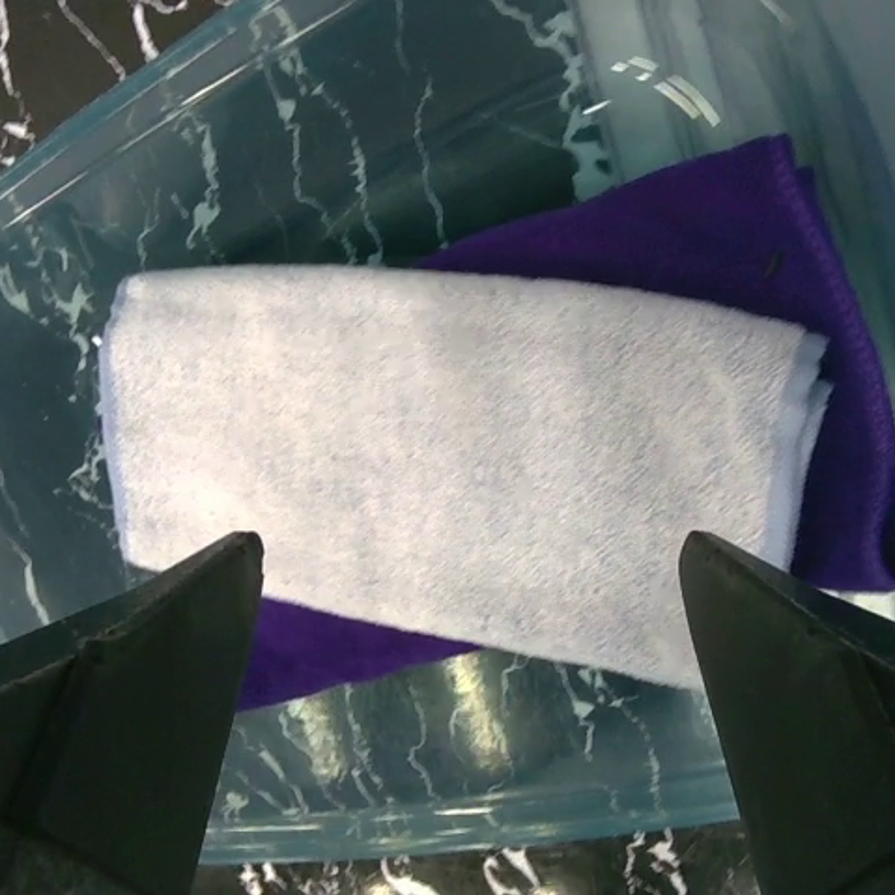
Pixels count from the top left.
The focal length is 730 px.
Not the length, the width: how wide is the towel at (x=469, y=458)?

roughly 12.5 centimetres

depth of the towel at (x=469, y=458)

Somewhere near 23.9 centimetres.

